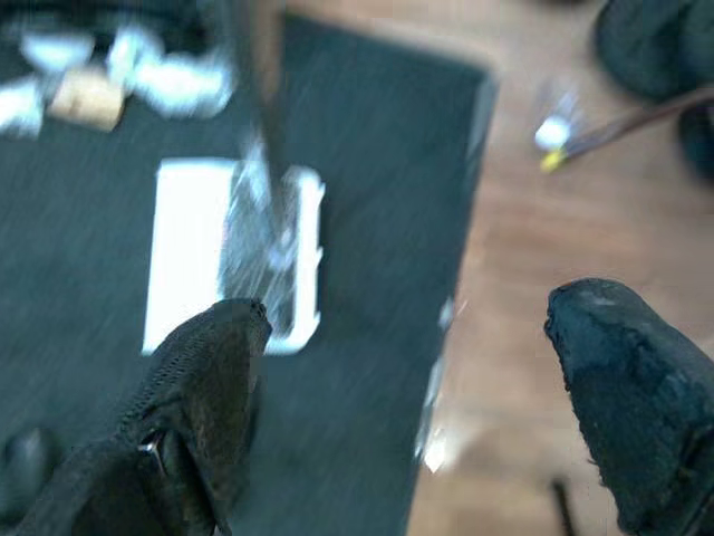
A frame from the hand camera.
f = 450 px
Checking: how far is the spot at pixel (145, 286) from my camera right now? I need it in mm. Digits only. 649
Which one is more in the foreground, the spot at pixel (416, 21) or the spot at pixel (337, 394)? spot at pixel (337, 394)
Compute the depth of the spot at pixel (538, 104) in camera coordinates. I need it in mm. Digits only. 796
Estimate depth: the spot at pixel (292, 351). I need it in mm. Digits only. 675
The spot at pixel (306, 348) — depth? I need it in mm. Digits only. 680
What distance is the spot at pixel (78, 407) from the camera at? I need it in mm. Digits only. 629
